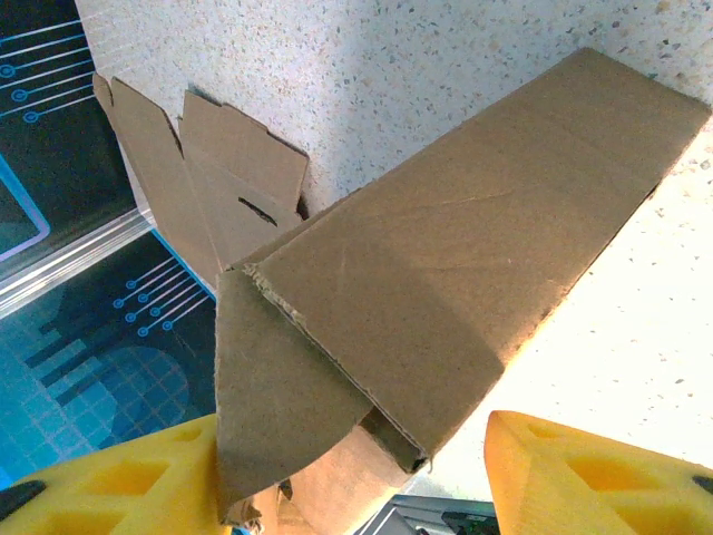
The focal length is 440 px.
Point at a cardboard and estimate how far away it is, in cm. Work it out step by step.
Pixel: (412, 289)
Endpoints: (338, 205), (516, 353)
Size in the image = √((516 - 338)² + (353 - 205)²) = 231 px
True size ≈ 5.1 cm
Distance from the camera = focal length · true size / size in the image = 440 · 5.1 / 231 = 9.7 cm
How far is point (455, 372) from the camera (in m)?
0.083
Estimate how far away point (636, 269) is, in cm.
20.1
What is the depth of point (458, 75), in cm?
20.6
